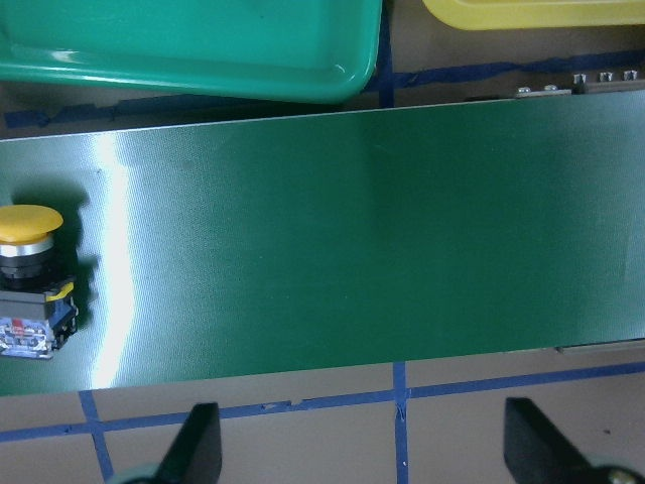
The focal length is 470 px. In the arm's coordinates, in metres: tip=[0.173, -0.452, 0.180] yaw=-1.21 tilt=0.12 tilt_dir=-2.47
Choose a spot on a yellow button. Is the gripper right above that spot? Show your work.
Yellow button: pixel (25, 224)
Going straight down, the gripper lands at: (337, 297)
Error right in the picture ~ -0.162 m
Error up in the picture ~ 0.050 m
Picture right, in the arm's axes = (cos(yaw), sin(yaw)) = (cos(-1.21), sin(-1.21)) = (0.353, -0.936)
Picture up, in the arm's axes = (-sin(yaw), cos(yaw)) = (0.936, 0.353)
Move = error right * picture right + error up * picture up = -0.162 * (0.353, -0.936) + 0.050 * (0.936, 0.353) = (-0.010, 0.169) m
New position = tip + move = (0.173, -0.452) + (-0.010, 0.169) = (0.163, -0.283) m
Length of the move = sqrt((-0.010)**2 + 0.169**2) = 0.169 m
Lined up (within 0.02 m)? 0.169 >= 0.02, so no
